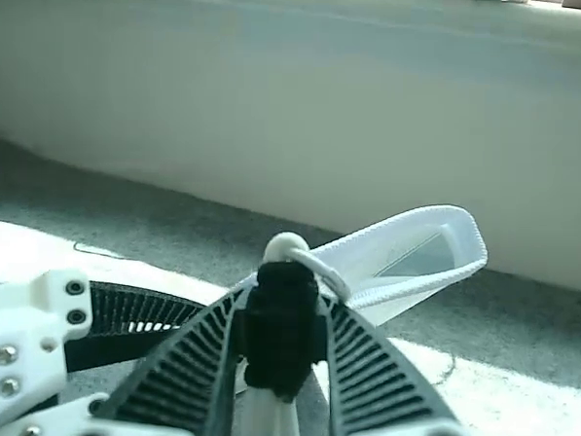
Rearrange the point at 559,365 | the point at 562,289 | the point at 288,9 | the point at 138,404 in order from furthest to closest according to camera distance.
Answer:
the point at 562,289
the point at 288,9
the point at 559,365
the point at 138,404

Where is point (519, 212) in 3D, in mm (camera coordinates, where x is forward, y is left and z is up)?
(452, -240, 6)

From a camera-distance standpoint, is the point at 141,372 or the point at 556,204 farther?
the point at 556,204

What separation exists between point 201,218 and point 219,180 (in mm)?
56

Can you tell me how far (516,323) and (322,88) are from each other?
1.002ft

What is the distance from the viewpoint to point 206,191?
0.577 m

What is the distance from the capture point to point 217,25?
470mm

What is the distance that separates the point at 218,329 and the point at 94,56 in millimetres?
536

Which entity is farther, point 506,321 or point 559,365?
point 506,321

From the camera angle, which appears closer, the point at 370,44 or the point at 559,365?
the point at 559,365

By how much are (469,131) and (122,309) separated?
1.229 ft

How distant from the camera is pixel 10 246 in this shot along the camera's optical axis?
1.510 feet

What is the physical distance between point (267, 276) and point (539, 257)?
441mm

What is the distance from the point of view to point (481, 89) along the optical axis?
409 mm

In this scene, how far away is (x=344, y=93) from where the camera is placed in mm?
458

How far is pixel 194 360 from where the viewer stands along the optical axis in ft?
0.310

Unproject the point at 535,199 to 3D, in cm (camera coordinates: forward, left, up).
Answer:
(43.9, -25.1, 1.8)

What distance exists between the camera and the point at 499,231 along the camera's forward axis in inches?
18.42

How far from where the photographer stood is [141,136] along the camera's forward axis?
574 millimetres

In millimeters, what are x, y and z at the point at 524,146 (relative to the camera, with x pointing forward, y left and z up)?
(420, -228, 70)

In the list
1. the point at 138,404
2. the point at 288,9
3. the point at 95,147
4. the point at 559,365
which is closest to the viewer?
the point at 138,404

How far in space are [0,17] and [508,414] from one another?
0.707 m

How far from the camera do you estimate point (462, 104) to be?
0.422 m
